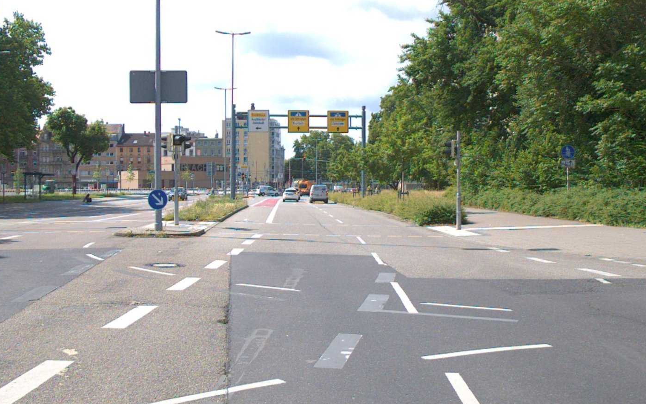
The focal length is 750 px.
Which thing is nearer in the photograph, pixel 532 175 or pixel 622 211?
pixel 622 211

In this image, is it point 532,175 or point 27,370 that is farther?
point 532,175

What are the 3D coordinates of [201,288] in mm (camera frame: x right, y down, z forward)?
(-1758, 1190, 10806)

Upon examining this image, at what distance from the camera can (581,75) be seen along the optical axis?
110 ft

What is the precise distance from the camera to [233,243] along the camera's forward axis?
19.3 m

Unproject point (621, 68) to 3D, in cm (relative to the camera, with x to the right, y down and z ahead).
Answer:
(1145, -488, 2888)

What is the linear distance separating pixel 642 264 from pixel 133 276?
10.2m

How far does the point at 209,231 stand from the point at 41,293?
1414 centimetres

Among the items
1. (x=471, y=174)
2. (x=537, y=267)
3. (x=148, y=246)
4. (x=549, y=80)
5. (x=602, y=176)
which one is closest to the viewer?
(x=537, y=267)

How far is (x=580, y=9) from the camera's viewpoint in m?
30.4

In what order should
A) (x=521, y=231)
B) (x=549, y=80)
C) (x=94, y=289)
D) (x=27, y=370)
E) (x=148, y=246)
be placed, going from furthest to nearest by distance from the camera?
(x=549, y=80) > (x=521, y=231) > (x=148, y=246) > (x=94, y=289) > (x=27, y=370)

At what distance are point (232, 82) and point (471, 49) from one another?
17.8 m

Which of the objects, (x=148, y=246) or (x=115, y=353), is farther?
(x=148, y=246)

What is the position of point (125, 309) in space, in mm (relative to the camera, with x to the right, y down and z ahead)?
(-2388, 1234, 9040)

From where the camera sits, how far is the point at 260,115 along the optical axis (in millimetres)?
60730

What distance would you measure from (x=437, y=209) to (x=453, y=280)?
752 inches

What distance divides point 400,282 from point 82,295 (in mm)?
4849

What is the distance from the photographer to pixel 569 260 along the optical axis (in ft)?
52.8

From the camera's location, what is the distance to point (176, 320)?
8414mm

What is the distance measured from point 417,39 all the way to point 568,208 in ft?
74.5

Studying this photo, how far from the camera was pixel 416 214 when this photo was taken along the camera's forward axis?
3170cm

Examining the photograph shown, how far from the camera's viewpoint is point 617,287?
11522 millimetres

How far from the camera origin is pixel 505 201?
40.7 metres
